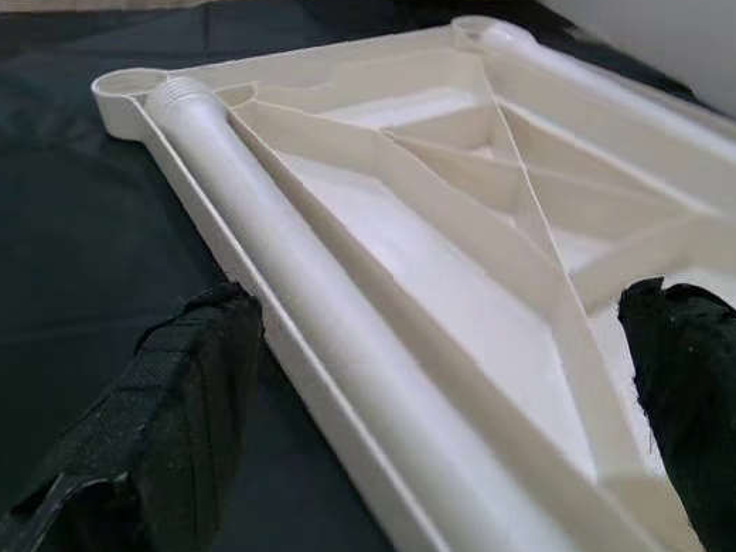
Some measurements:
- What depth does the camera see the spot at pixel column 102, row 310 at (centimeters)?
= 24.2
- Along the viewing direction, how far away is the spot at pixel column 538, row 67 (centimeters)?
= 37.7
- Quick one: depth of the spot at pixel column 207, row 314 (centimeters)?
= 8.9
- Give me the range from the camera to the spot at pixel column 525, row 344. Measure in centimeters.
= 23.1
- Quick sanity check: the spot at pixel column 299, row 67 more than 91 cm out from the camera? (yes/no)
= no
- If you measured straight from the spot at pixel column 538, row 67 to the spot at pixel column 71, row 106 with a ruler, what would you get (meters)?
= 0.316
